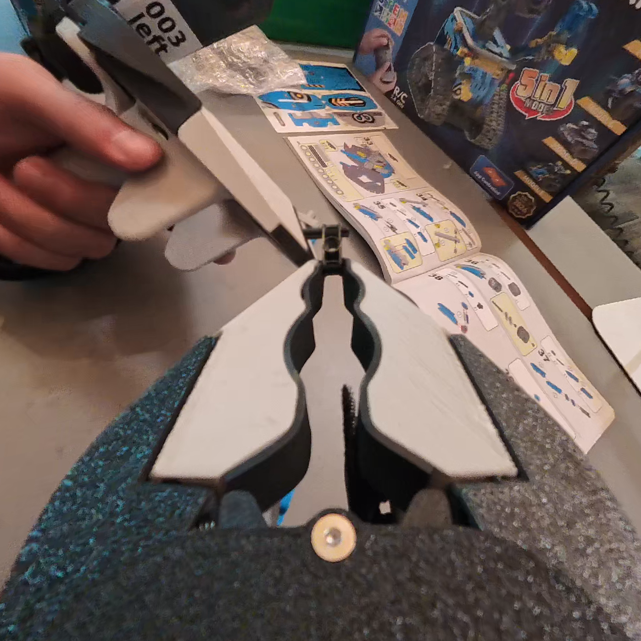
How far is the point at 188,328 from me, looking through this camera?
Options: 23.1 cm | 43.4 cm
23.1 cm
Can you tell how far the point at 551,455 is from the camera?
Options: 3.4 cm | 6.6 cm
6.6 cm
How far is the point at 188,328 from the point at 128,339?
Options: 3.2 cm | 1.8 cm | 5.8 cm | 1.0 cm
3.2 cm
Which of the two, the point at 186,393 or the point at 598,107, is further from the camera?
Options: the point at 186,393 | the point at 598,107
the point at 598,107
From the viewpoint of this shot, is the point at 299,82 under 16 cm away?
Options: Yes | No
No
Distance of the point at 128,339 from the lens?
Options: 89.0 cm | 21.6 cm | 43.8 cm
21.6 cm
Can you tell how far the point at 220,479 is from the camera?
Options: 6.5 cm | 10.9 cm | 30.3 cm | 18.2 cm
6.5 cm
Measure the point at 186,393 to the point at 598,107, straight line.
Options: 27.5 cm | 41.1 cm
41.1 cm
